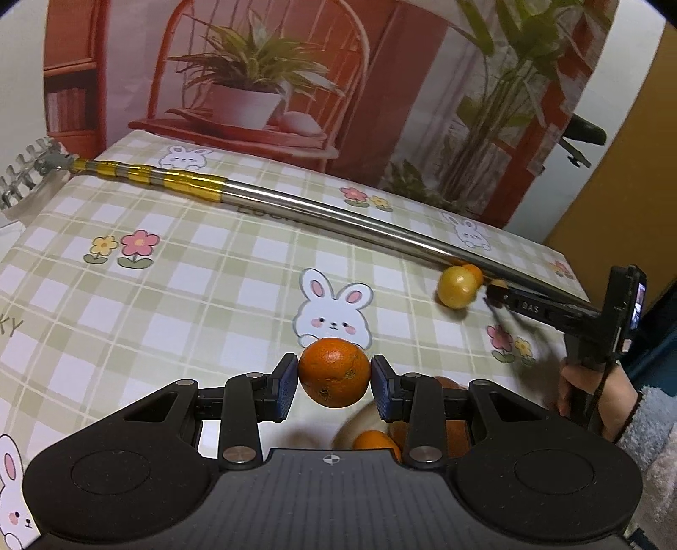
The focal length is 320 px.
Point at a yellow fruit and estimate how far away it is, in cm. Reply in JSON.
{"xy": [457, 285], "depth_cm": 31.1}
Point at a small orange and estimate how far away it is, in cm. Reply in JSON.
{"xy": [476, 270], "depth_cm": 34.8}
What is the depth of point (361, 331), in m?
0.280
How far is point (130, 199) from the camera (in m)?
0.303
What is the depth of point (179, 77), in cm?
45.6
